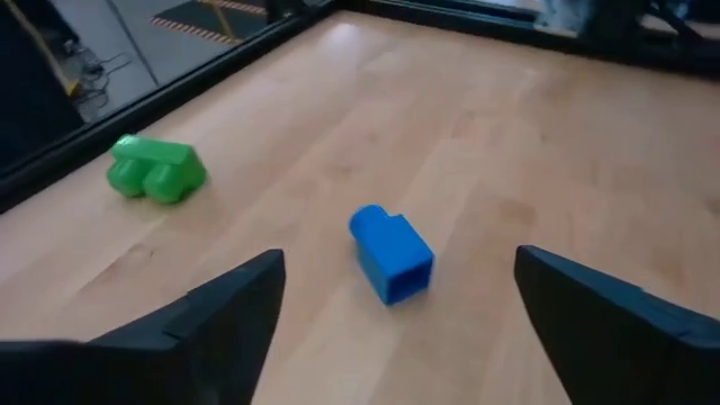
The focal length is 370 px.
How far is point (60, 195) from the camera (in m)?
0.287
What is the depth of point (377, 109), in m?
0.367
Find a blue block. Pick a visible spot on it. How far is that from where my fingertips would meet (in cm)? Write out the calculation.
Where the fingertips would meet: pixel (396, 270), depth ~ 11.0 cm
Blue block: pixel (390, 253), depth ~ 20.7 cm
Forward = object depth - fingertip depth = 20.7 - 11.0 = 9.7 cm
Right of the fingertips ~ 0.6 cm
Down from the fingertips ~ 0.8 cm
Straight-line distance = sqrt(forward**2 + right**2 + down**2) = sqrt(9.7**2 + 0.6**2 + 0.8**2) = 9.8 cm
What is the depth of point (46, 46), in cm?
232.9
